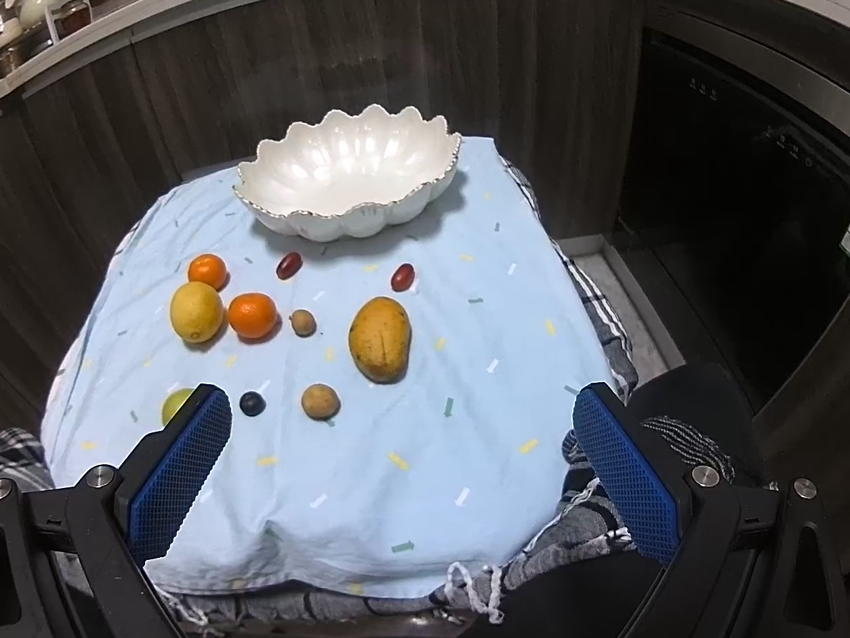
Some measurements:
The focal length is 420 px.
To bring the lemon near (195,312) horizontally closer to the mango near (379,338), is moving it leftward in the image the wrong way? yes
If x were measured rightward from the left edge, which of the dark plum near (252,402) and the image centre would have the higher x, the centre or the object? the centre
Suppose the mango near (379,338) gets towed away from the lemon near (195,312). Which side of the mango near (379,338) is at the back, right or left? left
